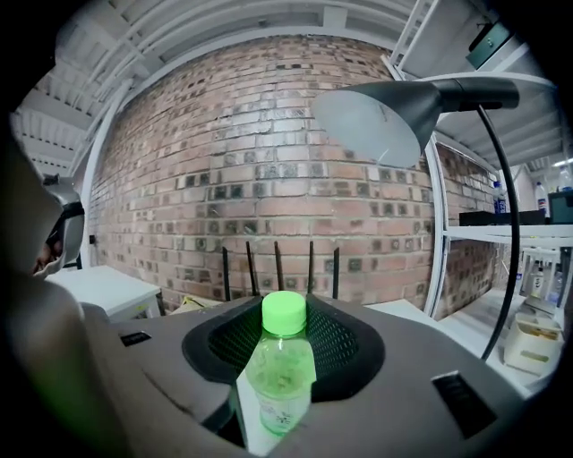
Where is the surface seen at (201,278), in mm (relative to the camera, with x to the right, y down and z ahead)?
(-339, 198, 476)

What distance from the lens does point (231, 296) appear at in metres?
0.466

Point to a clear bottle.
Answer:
[284,362]

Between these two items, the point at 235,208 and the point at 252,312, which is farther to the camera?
the point at 235,208

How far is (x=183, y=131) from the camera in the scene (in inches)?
19.18

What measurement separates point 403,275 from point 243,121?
89.0 centimetres

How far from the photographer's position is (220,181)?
467 mm

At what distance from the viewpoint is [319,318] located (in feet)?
0.256

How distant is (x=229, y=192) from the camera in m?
0.464

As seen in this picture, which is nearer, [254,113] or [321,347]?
[321,347]

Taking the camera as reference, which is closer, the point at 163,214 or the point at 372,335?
the point at 372,335

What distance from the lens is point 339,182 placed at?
16.99 inches

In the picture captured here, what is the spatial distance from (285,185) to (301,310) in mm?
414

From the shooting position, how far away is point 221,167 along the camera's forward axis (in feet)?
1.532

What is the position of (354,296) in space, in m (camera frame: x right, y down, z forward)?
(0.244, 0.242, 0.429)

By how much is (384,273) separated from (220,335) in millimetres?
547

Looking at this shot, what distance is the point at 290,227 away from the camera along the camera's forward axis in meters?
0.446

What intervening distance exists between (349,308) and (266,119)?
0.631m
